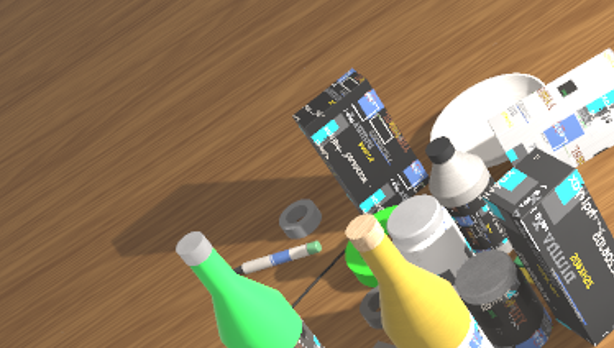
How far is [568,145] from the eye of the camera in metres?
1.57

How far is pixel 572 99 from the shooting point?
1.54 meters

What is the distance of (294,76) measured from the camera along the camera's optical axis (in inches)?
81.28

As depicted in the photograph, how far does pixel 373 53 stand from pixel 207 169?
0.29 meters

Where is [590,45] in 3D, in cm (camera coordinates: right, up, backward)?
(36.5, 16.7, -174.9)

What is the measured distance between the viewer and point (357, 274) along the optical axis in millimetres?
1627

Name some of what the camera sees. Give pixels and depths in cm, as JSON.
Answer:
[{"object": "box", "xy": [361, 145], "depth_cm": 165.1}]

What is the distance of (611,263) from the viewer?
1.35 m

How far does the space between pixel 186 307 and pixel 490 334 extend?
0.52 metres

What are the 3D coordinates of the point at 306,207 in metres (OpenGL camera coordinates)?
(-0.001, -0.044, -1.784)

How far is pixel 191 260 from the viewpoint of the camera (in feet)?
4.34

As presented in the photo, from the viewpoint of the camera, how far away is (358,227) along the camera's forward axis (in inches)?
47.68

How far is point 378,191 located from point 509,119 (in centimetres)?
21.1

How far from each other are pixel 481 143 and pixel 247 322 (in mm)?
487

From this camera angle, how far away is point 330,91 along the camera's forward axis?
163.8 cm
